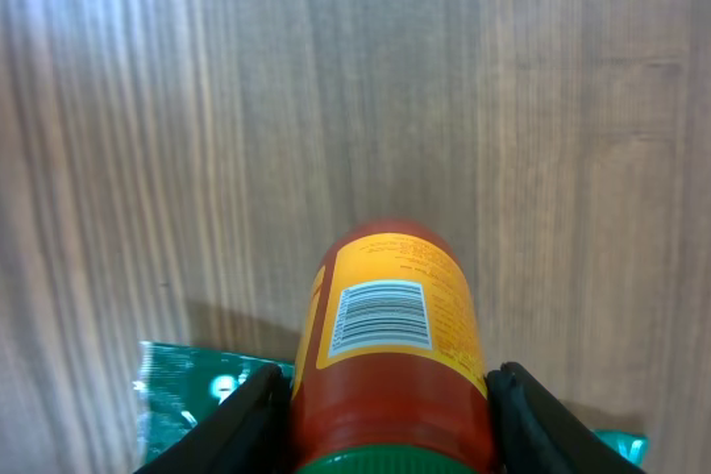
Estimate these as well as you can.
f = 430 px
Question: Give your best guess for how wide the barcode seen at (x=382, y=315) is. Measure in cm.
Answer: Roughly 1.9 cm.

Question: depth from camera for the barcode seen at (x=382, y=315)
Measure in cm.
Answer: Around 8.9 cm.

